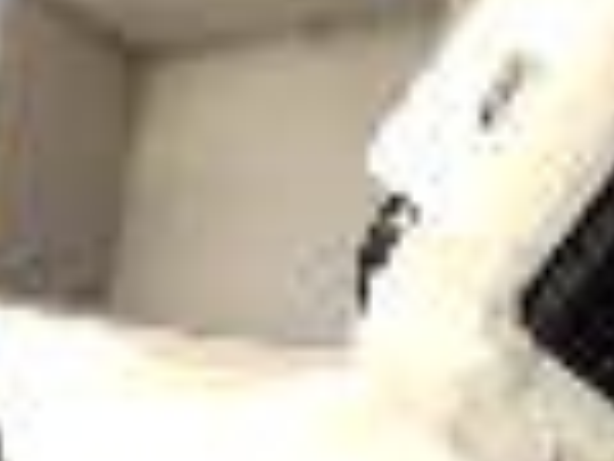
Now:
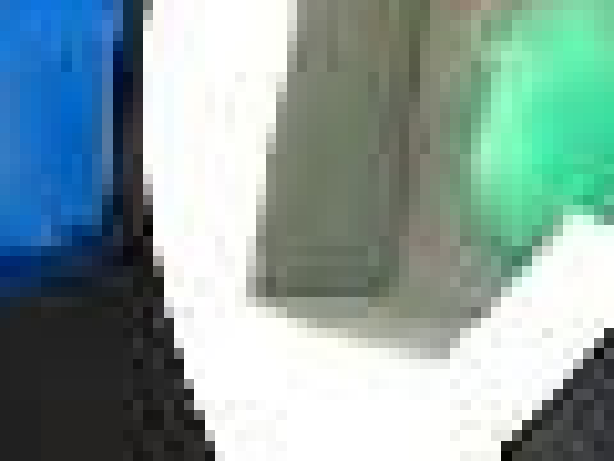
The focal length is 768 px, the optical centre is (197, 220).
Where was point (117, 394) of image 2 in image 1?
out of view
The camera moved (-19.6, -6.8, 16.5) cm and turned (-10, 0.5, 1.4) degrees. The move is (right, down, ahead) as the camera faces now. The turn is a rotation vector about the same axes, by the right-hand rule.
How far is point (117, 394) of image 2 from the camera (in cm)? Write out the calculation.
Same point in image 1: out of view, so can't triangulate
Depth by eye ≈ 177.6 cm
